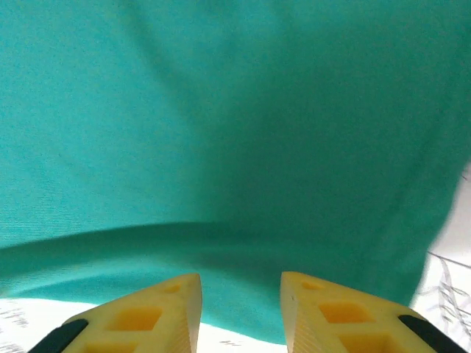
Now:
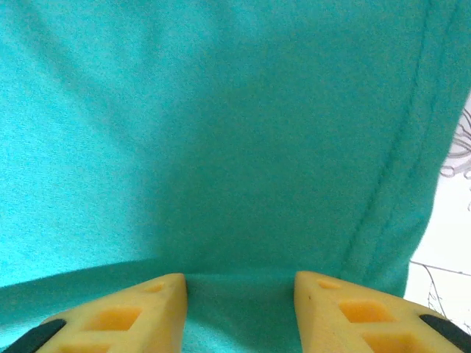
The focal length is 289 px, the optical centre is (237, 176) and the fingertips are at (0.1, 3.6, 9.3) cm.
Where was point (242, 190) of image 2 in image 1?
[287, 172]
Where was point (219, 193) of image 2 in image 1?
[267, 172]
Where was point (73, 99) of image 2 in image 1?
[161, 88]
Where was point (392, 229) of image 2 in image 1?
[413, 222]
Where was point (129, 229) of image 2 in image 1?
[188, 195]
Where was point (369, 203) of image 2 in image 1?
[396, 197]
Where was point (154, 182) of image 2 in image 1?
[213, 158]
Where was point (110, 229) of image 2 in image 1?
[173, 193]
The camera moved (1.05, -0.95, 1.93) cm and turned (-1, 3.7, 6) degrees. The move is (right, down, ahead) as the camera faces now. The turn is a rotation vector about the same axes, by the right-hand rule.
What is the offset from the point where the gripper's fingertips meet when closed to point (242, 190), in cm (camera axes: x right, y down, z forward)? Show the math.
Match in image 1: (287, 172)
Lens distortion: small
Without the rotation = (287, 172) rotated by (1, -3.7, -6) degrees = (267, 163)
Disparity in y = 163 − 190 = -27 px
Pixels from centre = 163 − 176 = -13 px
Depth = (focal length × move down − pixels from centre × move ahead) / disparity = (289 × (-0.95) − (-13) × 1.93) / (-27) = (-274.55 − (-25.09)) / (-27) = -249.46 / (-27) = 9.2 cm
Right of the camera = (x − centre x) × depth / focal length = (242 − 237) × 9.2 / 289 = 0.2 cm
Down from the camera = (y − centre y) × depth / focal length = (190 − 176) × 9.2 / 289 = 0.4 cm
Offset = (right, down, depth) − fingertips = (0.2, 0.4, 9.2) − (0.1, 3.6, 9.3) = (0.1, -3.2, -0.1) cm
If I closed now, would that point be between the fingertips? no
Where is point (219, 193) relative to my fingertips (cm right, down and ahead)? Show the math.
Match in image 1: (267, 172)
Lens distortion: small
Without the rotation = (267, 172) rotated by (1, -3.7, -6) degrees = (247, 165)
Disparity in x = 247 − 219 = 28 px
Pixels from centre = 247 − 237 = 10 px
Depth = (focal length × move right − pixels from centre × move ahead) / disparity = (289 × 1.05 − 10 × 1.93) / 28 = (303.45 − 19.3) / 28 = 284.15 / 28 = 10.1 cm
Right of the camera = (x − centre x) × depth / focal length = (219 − 237) × 10.1 / 289 = -0.6 cm
Down from the camera = (y − centre y) × depth / focal length = (193 − 176) × 10.1 / 289 = 0.6 cm
Offset = (right, down, depth) − fingertips = (-0.6, 0.6, 10.1) − (0.1, 3.6, 9.3) = (-0.7, -3.0, 0.8) cm
If I closed now, would that point be between the fingertips? no
